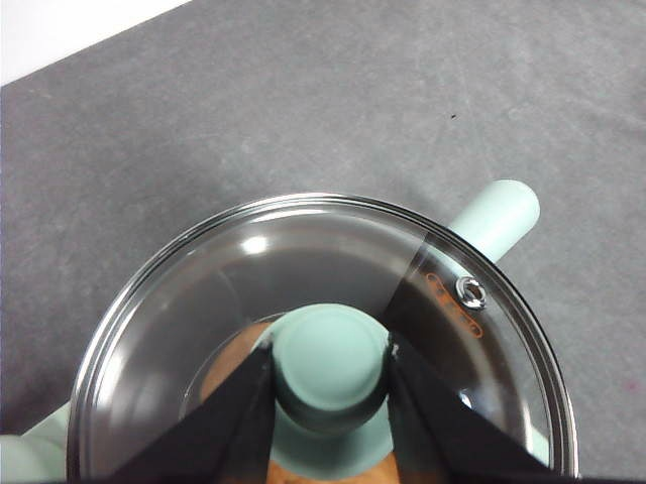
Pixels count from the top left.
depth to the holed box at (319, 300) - Can't see any holed box.
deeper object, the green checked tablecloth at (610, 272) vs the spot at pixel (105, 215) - Not in frame.
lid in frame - Y.
